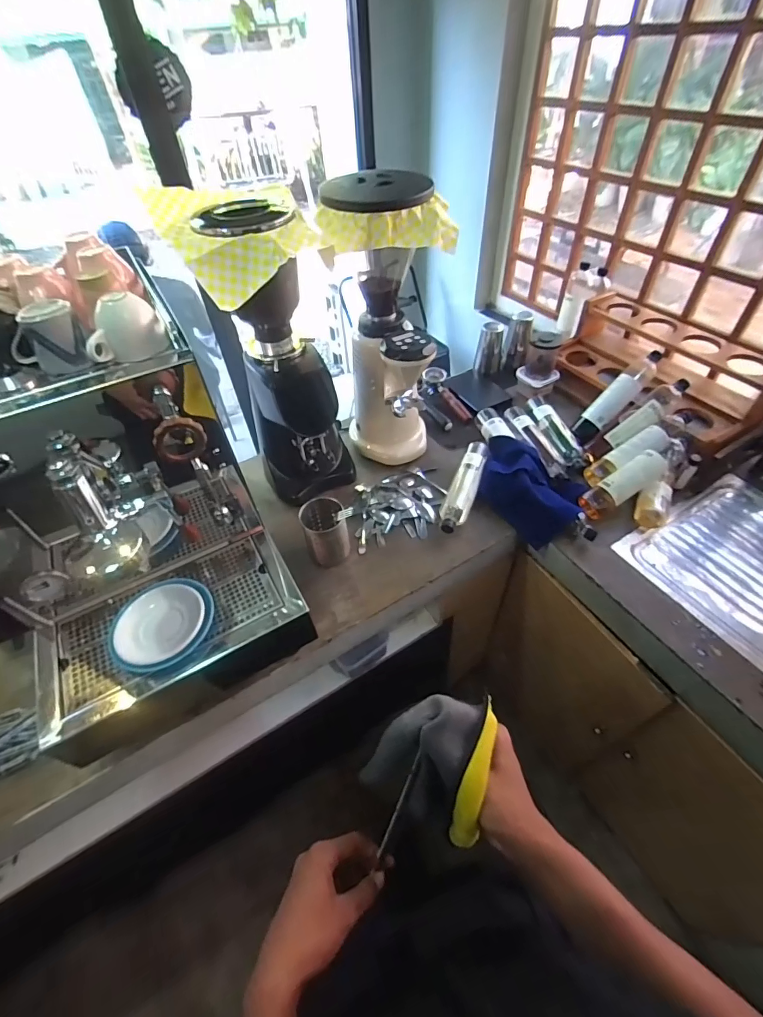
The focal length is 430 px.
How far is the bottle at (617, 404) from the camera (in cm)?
111.8
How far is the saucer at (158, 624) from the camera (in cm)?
67.3
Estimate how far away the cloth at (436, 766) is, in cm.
45.1
